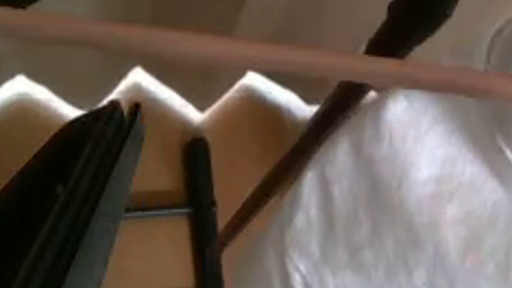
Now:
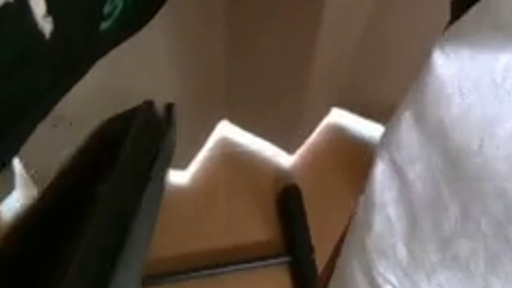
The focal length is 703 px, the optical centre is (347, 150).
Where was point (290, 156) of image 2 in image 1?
[202, 110]
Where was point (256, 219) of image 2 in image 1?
[160, 167]
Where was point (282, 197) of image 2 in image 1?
[188, 149]
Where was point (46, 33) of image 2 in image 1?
out of view
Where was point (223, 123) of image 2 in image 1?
[137, 69]
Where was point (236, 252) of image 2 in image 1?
[138, 198]
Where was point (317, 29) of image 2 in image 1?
out of view
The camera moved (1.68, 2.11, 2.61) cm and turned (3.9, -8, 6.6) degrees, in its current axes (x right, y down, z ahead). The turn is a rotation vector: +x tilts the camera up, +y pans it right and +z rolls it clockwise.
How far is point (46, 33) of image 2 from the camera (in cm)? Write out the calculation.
In image 1: out of view, so can't triangulate
Depth by eye ≈ 41.1 cm
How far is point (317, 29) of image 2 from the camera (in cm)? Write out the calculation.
In image 1: out of view, so can't triangulate
Depth by eye ≈ 89.5 cm
